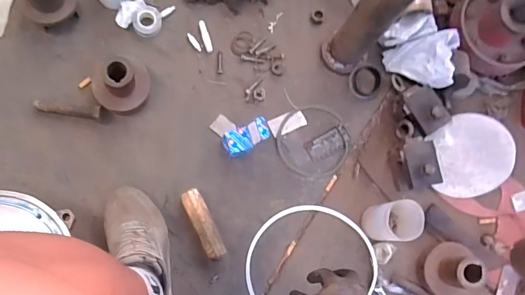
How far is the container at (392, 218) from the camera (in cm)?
78.2
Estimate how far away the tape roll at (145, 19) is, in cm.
84.1
